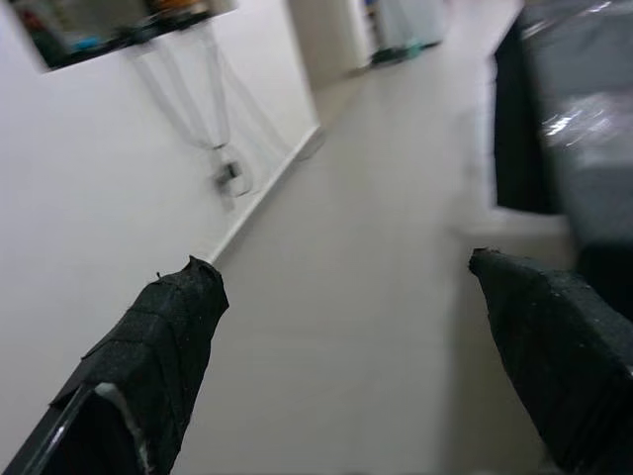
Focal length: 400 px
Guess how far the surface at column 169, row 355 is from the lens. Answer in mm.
Roughly 74 millimetres.
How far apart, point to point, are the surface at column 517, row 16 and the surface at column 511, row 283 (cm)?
Roughly 95.2 centimetres.
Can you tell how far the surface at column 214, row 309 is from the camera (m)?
Roughly 0.098 metres.
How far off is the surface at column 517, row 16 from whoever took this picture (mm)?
Roughly 829 millimetres.
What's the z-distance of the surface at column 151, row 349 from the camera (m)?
Roughly 0.069 metres.
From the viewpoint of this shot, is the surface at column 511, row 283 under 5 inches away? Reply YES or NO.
YES.
